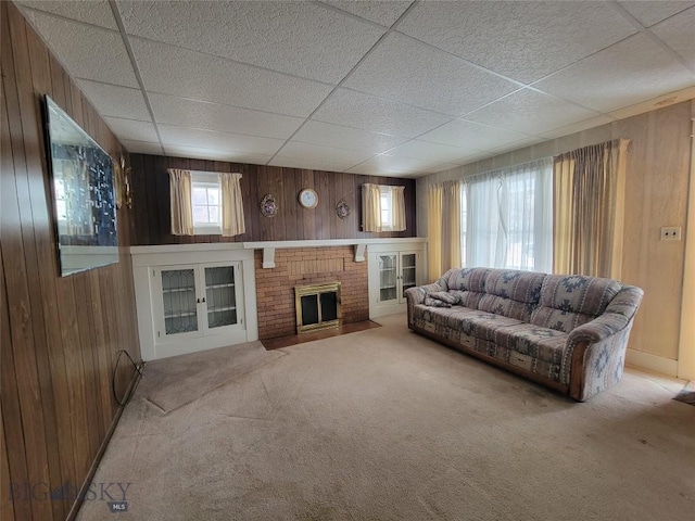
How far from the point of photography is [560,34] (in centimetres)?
157

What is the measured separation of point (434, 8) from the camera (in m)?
1.36

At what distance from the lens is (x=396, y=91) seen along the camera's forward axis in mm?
2143

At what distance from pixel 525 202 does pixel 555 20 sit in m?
2.55

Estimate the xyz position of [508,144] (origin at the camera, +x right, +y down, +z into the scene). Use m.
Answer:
(1.92, -1.37, 3.54)

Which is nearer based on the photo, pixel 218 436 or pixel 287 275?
pixel 218 436

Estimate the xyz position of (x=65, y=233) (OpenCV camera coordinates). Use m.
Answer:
(-1.45, -0.14, 1.53)

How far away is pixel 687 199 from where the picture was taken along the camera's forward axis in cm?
252

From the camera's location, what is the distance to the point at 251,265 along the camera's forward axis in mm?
3943

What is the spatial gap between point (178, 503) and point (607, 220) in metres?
4.07

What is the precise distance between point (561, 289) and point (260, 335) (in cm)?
359

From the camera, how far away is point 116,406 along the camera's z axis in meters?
2.27

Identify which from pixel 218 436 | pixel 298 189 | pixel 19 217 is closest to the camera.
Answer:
pixel 19 217

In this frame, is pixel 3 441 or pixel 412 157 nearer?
pixel 3 441

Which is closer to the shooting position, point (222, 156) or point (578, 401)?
point (578, 401)

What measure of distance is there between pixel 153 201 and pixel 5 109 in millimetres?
2655

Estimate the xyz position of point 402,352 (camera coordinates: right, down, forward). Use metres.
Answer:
(0.63, 1.06, 3.42)

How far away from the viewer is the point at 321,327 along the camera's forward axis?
4414 millimetres

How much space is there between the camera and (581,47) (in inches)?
66.1

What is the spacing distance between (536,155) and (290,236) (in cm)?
334

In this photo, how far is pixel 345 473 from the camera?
66.0 inches

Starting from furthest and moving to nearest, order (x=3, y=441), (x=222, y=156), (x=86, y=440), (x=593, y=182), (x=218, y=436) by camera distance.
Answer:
1. (x=222, y=156)
2. (x=593, y=182)
3. (x=218, y=436)
4. (x=86, y=440)
5. (x=3, y=441)

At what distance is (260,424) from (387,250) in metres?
3.46
